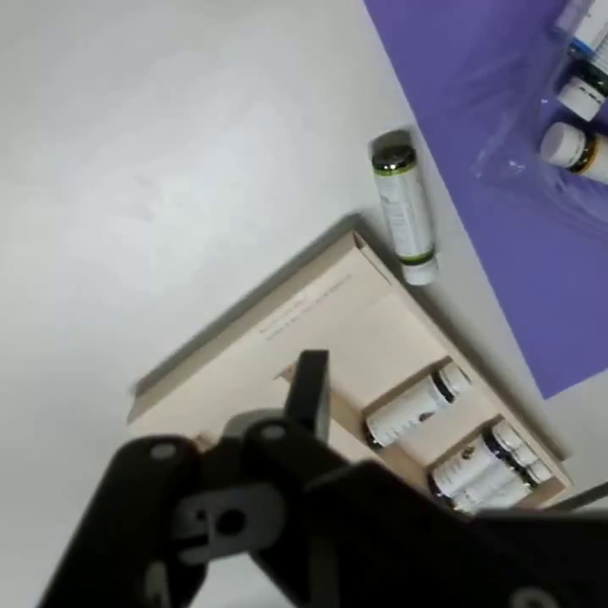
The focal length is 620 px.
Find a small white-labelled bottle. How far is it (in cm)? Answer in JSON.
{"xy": [404, 211], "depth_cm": 33.3}
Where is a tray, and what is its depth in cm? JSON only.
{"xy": [321, 324], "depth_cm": 35.7}
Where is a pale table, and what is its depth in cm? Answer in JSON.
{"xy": [7, 211], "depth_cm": 31.6}
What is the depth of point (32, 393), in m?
0.378
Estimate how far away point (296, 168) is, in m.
0.334
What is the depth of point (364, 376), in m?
0.418
